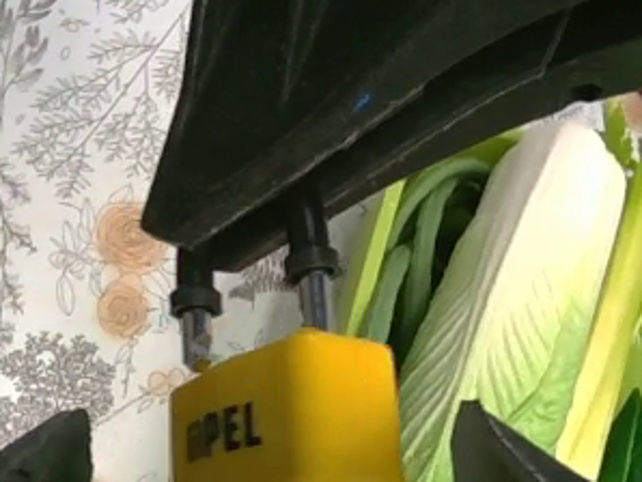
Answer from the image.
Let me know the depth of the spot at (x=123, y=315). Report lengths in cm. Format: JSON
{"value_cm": 43.6}

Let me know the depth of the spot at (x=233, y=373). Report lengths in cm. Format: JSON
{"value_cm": 13.9}

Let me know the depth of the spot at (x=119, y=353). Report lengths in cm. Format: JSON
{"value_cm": 42.9}

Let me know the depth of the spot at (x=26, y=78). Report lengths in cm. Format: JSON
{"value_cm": 44.7}

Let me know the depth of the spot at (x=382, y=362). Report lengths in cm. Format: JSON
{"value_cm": 14.5}

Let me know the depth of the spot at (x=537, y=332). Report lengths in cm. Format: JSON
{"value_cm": 37.6}

